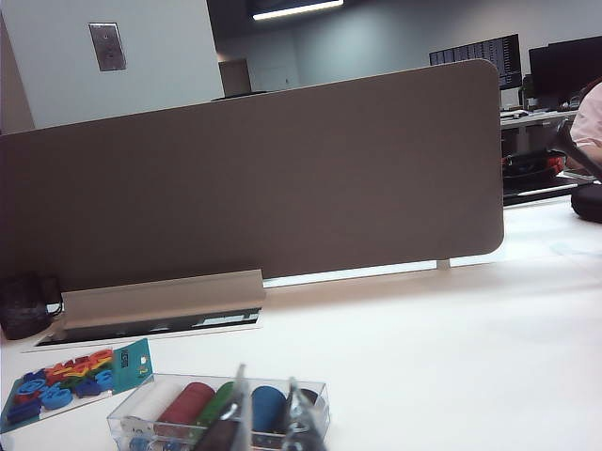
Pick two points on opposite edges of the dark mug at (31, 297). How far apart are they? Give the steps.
True size ≈ 11.0 cm
Edge pixels: (31, 272), (31, 335)
Size in pixels = 335 − 272 = 63 px
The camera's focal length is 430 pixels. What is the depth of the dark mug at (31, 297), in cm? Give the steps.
Distance = focal length × true size ÷ size in pixels = 430 × 11.0 ÷ 63 = 75.1 cm
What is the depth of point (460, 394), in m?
0.439
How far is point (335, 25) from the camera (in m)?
4.572
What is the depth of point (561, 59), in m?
3.702
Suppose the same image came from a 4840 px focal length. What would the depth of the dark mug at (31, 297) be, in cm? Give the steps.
Distance = focal length × true size ÷ size in pixels = 4840 × 11.0 ÷ 63 = 845.1 cm
